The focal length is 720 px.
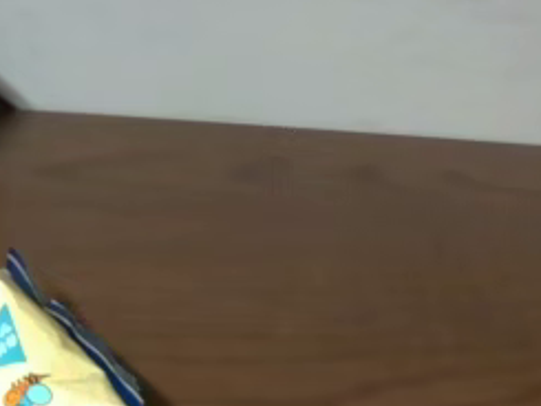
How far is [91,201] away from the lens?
49.0cm

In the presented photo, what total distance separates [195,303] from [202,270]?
3.3 cm

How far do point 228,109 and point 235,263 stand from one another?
0.719 feet

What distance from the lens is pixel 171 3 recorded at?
1.904 ft

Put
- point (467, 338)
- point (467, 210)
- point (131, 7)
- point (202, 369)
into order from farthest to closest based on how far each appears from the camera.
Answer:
point (131, 7)
point (467, 210)
point (467, 338)
point (202, 369)

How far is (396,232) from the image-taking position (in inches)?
18.95

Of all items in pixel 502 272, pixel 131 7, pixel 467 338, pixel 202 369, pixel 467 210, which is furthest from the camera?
pixel 131 7

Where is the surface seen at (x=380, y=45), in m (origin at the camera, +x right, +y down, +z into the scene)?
(0.092, -0.130, 0.594)

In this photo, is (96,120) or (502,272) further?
(96,120)

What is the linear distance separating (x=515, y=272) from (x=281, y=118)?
0.845 feet

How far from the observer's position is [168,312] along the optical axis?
39.1cm

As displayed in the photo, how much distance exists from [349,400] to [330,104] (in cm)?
33.2

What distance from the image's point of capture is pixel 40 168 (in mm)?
528

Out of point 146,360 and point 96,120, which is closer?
point 146,360

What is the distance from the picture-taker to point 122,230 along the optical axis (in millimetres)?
462

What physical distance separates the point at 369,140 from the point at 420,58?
80 millimetres

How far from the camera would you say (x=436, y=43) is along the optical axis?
0.594m

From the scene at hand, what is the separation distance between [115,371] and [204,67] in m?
0.367

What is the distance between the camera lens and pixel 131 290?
0.407 m

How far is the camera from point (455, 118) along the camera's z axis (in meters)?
0.624

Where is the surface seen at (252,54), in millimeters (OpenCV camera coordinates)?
(-13, -122, 599)

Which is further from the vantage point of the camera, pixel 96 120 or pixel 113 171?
pixel 96 120

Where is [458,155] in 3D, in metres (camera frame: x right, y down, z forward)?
(0.160, -0.040, 0.600)
